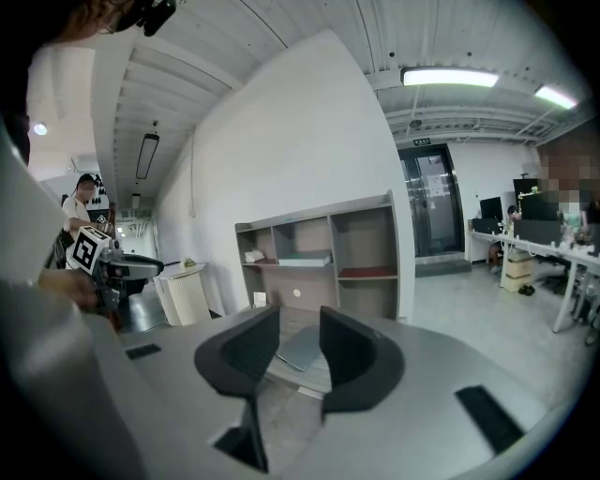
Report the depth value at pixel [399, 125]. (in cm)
approximately 167.7 centimeters
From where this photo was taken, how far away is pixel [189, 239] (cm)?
approximately 161.7 centimeters
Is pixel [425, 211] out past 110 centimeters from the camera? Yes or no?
yes
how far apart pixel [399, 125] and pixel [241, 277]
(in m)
approximately 3.128 meters
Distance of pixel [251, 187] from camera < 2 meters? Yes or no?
yes
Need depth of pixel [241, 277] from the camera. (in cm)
approximately 112.0 centimeters
